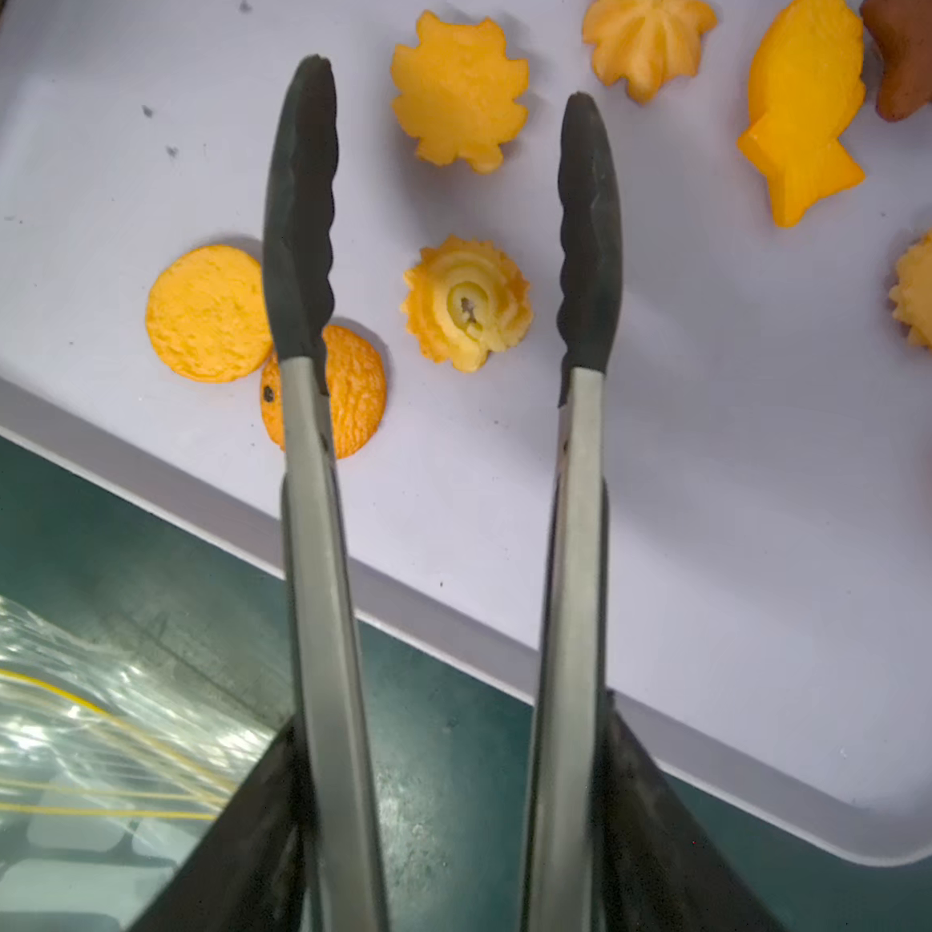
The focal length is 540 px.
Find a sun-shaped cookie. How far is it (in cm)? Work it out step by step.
Pixel: (461, 85)
Edges: (395, 84), (515, 99)
Apparent span = sqrt((515 - 395)^2 + (99 - 84)^2) = 121 px
Real span: about 3.8 cm
Distance = focal length * real span / apparent span = 540 * 3.8 / 121 = 17.0 cm
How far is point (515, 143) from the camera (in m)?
0.184
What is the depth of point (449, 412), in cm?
18.4
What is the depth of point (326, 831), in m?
0.077
